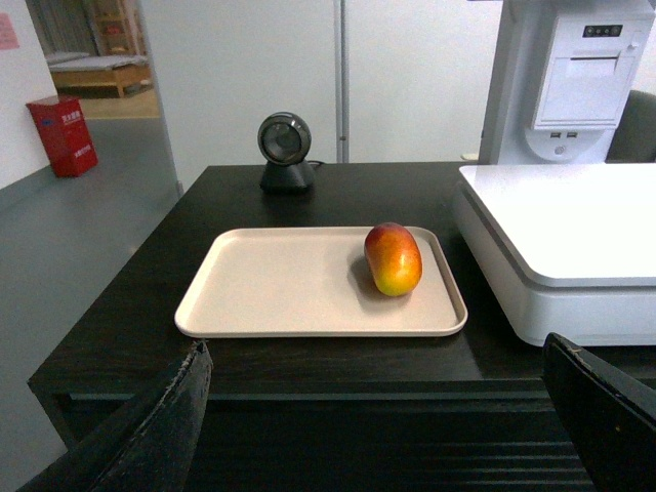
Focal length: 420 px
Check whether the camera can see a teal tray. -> No.
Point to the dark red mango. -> x=393, y=258
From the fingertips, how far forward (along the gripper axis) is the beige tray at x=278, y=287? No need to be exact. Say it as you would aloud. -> Thirty-two centimetres.
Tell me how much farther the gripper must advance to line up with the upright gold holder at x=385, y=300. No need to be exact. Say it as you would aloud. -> No upright gold holder in view.
